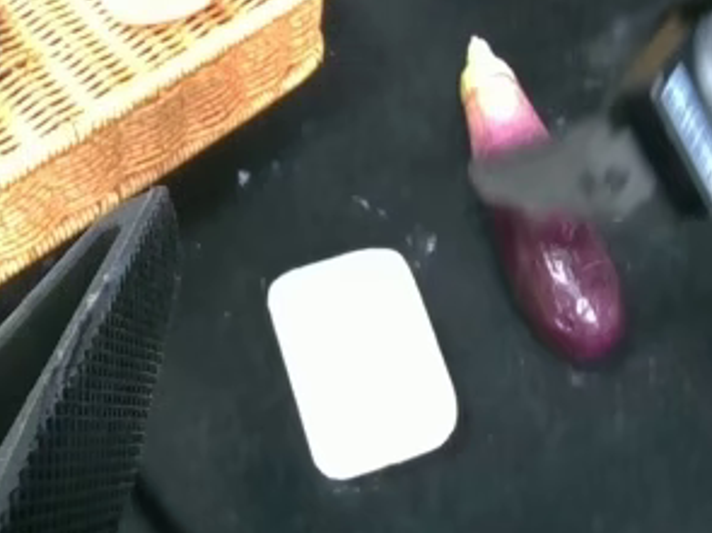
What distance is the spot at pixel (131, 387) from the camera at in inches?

4.1

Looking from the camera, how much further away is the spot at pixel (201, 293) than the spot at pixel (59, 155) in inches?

1.8

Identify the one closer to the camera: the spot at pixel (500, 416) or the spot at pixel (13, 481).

spot at pixel (13, 481)

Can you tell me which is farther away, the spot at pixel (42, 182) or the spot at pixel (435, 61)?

spot at pixel (435, 61)

